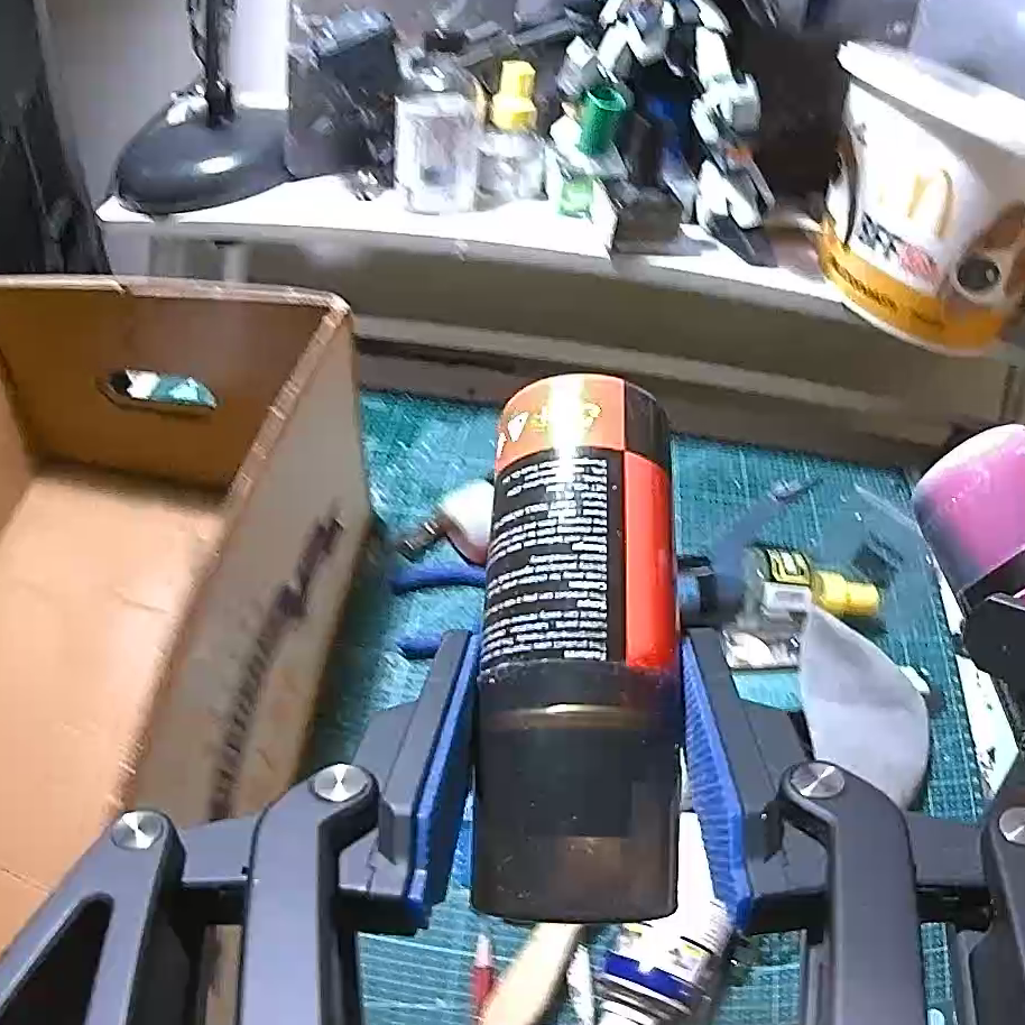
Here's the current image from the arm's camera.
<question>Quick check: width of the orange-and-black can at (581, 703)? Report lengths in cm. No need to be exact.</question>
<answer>3 centimeters</answer>
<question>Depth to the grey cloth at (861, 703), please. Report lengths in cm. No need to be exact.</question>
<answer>32 centimeters</answer>
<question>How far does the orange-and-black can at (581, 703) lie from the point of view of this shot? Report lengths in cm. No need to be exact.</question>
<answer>10 centimeters</answer>
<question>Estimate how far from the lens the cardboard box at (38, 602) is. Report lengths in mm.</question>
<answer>321 millimeters</answer>
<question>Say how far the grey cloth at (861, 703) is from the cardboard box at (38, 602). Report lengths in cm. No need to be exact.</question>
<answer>48 centimeters</answer>
